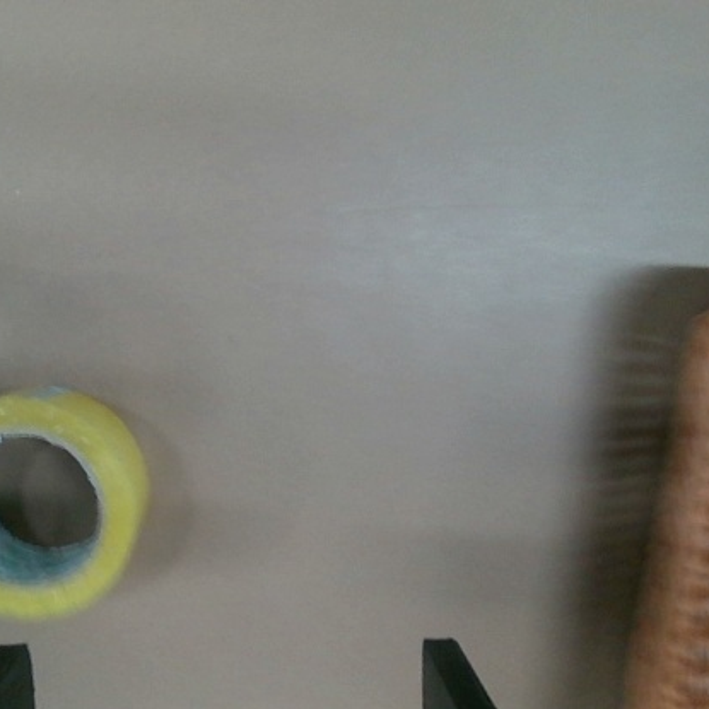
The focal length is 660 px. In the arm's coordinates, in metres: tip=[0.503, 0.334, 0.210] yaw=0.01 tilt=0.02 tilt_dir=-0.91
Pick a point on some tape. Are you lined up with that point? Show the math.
Tape: pixel (7, 576)
Where the gripper would land: (243, 472)
Error right in the image: about -0.116 m
Error up in the image: about -0.041 m
Image right, in the arm's axes = (cos(yaw), sin(yaw)) = (cos(0.01), sin(0.01)) = (1.000, 0.010)
Image up, in the arm's axes = (-sin(yaw), cos(yaw)) = (-0.010, 1.000)
Move = error right * image right + error up * image up = -0.116 * (1.000, 0.010) + (-0.041) * (-0.010, 1.000) = (-0.116, -0.042) m
Target = tip + move = (0.503, 0.334) + (-0.116, -0.042) = (0.387, 0.292) m
Length of the move = sqrt((-0.116)^2 + (-0.042)^2) = 0.123 m
Lined up (within 0.02 m)? 0.123 >= 0.02, so no
